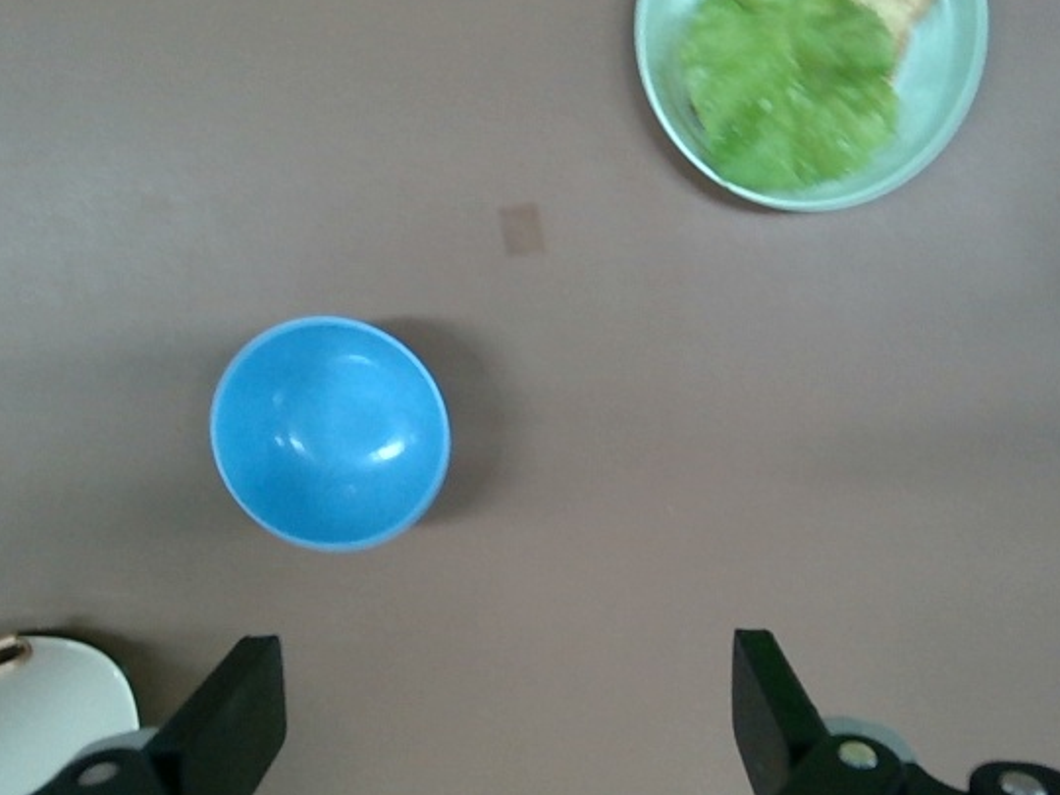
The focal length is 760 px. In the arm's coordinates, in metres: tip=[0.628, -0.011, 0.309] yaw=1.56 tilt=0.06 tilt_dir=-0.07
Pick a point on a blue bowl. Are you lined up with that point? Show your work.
Blue bowl: at (328, 421)
Spot straight below the gripper: (545, 381)
Error right in the image ~ -0.135 m
Error up in the image ~ -0.021 m
Image right, in the arm's axes = (cos(yaw), sin(yaw)) = (cos(1.56), sin(1.56)) = (0.011, 1.000)
Image up, in the arm's axes = (-sin(yaw), cos(yaw)) = (-1.000, 0.011)
Move = error right * image right + error up * image up = -0.135 * (0.011, 1.000) + (-0.021) * (-1.000, 0.011) = (0.020, -0.135) m
New position = tip + move = (0.628, -0.011) + (0.020, -0.135) = (0.648, -0.146) m
Length of the move = sqrt(0.020**2 + (-0.135)**2) = 0.136 m
Lined up (within 0.02 m)? 0.136 >= 0.02, so no
